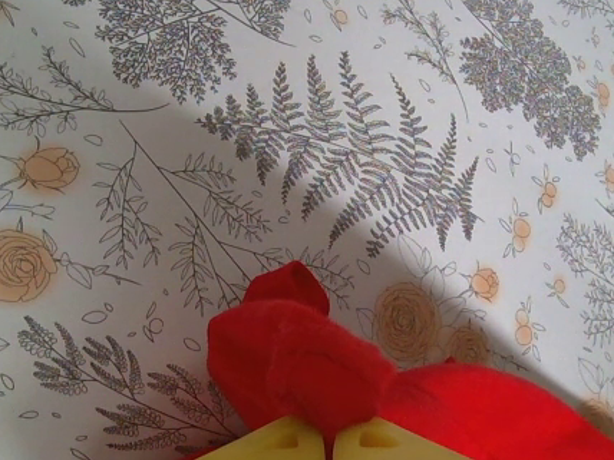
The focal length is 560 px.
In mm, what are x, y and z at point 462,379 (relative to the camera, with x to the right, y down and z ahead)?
(72, 69, 256)

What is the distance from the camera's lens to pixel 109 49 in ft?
0.770

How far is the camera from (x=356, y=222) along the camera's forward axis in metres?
0.274

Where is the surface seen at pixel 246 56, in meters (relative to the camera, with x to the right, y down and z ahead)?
(-0.028, -0.081, 0.262)

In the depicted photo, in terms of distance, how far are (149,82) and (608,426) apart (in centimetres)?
31.9

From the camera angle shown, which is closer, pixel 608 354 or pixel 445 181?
pixel 445 181

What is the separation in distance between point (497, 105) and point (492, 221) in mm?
71

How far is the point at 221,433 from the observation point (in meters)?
0.229

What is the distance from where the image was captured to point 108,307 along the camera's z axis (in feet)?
0.717

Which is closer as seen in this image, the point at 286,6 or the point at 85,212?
the point at 85,212

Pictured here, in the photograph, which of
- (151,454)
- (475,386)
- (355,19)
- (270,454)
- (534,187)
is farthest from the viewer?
(534,187)

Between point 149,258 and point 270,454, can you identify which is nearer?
point 270,454

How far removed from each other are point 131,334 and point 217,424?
0.168 feet

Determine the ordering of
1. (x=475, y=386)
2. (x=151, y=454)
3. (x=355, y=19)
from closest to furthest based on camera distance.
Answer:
(x=151, y=454)
(x=475, y=386)
(x=355, y=19)

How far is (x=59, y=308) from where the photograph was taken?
0.211 metres

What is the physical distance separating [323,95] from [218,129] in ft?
0.193

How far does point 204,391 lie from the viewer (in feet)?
0.751

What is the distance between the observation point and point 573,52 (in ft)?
1.205

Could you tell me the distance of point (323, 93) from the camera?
277 millimetres

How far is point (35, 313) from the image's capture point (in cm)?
20.7

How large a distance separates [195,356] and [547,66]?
0.927ft

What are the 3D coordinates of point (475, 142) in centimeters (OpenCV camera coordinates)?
(9.6, -5.0, 31.6)
